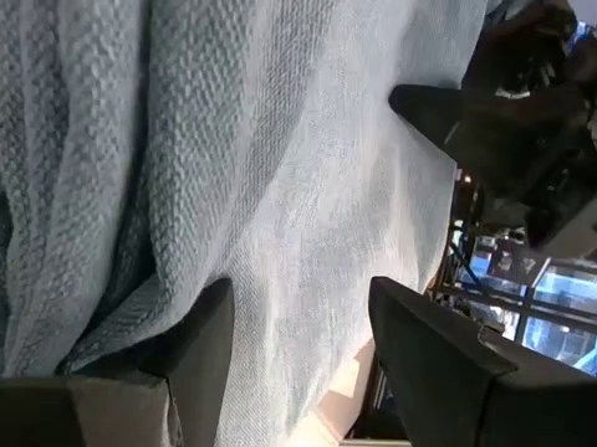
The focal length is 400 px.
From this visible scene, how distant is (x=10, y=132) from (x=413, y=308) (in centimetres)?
8.0

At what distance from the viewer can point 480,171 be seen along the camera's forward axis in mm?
207

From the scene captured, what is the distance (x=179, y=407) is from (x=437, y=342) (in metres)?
0.045

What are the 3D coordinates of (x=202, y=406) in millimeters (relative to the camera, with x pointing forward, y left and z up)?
(74, 18, -34)

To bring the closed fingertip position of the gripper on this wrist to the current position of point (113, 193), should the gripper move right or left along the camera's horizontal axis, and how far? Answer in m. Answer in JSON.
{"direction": "left", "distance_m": 0.029}

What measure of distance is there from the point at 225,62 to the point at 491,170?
0.586 ft

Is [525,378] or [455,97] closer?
[525,378]

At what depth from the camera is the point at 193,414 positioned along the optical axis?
68 millimetres

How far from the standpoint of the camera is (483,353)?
0.220ft

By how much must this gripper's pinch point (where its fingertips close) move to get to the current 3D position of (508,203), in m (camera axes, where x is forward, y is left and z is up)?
(0.102, -0.105, 0.030)

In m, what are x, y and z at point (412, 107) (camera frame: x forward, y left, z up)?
(0.195, -0.053, 0.055)

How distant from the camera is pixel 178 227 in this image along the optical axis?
66 millimetres

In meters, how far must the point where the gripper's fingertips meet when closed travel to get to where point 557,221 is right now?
0.145

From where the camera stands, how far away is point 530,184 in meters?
0.203

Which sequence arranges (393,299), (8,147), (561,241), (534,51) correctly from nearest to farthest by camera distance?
(8,147) → (393,299) → (561,241) → (534,51)

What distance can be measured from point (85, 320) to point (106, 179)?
0.082 feet

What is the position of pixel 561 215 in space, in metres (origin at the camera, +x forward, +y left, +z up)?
(0.191, -0.118, 0.004)

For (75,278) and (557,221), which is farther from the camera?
(557,221)

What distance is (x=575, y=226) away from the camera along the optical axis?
0.610 ft

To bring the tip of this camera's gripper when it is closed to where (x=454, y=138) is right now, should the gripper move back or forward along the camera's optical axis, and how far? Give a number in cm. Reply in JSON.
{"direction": "forward", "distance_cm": 8.9}

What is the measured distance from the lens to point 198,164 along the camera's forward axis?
66mm

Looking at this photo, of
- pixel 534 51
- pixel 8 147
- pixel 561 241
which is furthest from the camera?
pixel 534 51

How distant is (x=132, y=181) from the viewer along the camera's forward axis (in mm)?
63

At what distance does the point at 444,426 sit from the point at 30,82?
8.6cm

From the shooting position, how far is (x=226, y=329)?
0.304 ft

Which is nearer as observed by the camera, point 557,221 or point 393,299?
point 393,299

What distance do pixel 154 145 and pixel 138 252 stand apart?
0.063 feet
